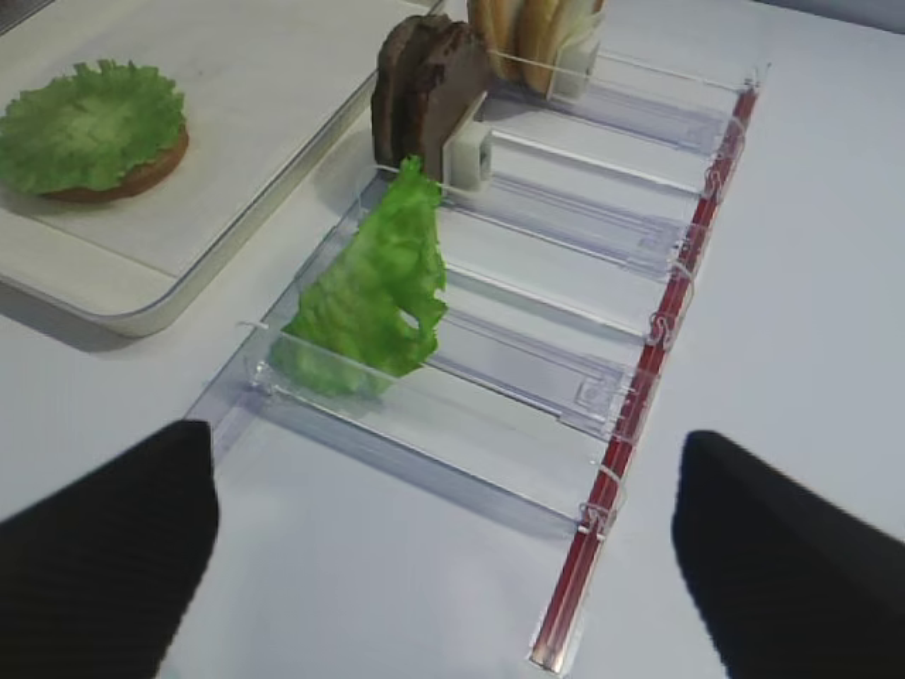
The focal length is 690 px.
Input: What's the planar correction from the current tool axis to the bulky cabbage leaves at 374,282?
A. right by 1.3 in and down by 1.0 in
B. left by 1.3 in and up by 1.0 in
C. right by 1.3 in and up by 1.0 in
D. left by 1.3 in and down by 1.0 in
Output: D. left by 1.3 in and down by 1.0 in
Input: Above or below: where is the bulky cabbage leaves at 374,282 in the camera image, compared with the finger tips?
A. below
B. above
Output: B. above
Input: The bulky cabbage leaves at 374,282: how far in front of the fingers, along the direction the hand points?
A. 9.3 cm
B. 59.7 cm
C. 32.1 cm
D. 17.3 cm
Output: D. 17.3 cm
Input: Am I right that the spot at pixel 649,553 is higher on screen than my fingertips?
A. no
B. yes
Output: A. no
